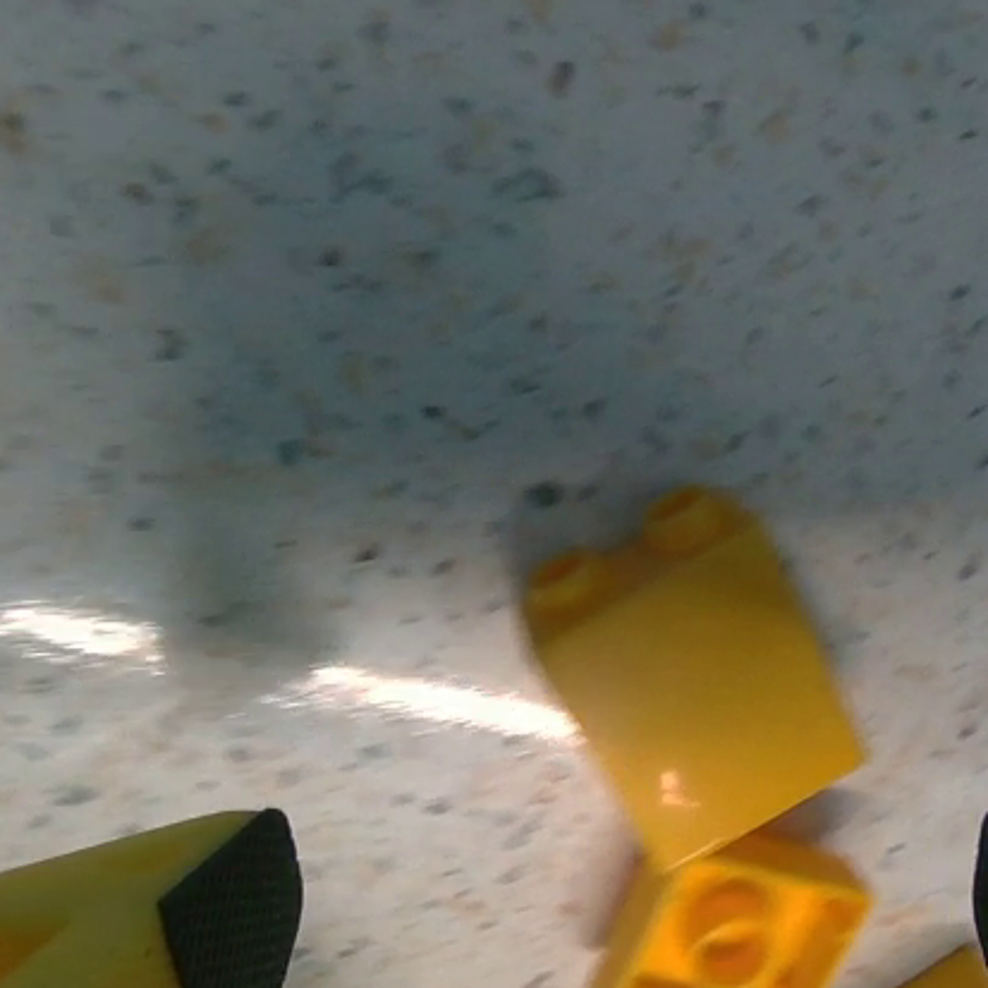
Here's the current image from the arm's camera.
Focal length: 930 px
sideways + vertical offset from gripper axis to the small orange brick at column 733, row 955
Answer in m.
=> Move the gripper 0.014 m right and 0.046 m down.
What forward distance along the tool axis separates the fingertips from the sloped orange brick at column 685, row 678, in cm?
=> 2.4 cm from the fingertips.
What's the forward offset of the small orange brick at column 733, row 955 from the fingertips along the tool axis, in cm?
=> 2.5 cm along the approach axis.
